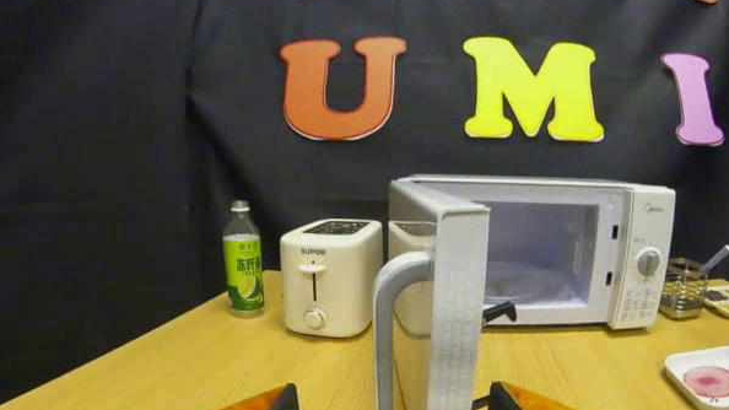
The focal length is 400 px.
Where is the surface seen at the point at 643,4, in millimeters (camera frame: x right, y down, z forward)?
(723, -629, 718)

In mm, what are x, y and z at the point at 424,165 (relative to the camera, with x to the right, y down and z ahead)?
(131, -101, 860)

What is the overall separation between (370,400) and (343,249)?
8.56 inches

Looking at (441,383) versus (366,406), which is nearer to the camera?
(441,383)

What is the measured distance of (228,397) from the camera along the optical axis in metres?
0.353

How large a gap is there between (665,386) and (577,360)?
12.5 cm

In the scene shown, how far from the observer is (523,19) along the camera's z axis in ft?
2.635

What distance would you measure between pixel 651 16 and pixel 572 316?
912mm

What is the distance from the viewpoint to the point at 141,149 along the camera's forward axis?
0.786 meters

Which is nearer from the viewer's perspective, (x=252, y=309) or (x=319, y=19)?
(x=252, y=309)

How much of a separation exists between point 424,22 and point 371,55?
163 mm

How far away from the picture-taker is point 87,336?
0.645m

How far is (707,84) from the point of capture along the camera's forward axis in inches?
26.69

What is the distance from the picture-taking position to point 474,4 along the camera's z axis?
82.2 centimetres

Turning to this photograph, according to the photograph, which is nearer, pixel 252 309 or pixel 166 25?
pixel 252 309

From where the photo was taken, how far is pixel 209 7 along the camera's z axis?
2.909 feet

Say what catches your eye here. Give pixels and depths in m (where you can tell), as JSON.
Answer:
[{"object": "green bottle", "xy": [242, 273], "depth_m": 0.571}, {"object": "white microwave", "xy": [609, 244], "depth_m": 0.454}, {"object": "door handle", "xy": [388, 348]}, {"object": "white toaster", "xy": [328, 275], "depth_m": 0.498}]

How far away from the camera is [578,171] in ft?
2.604
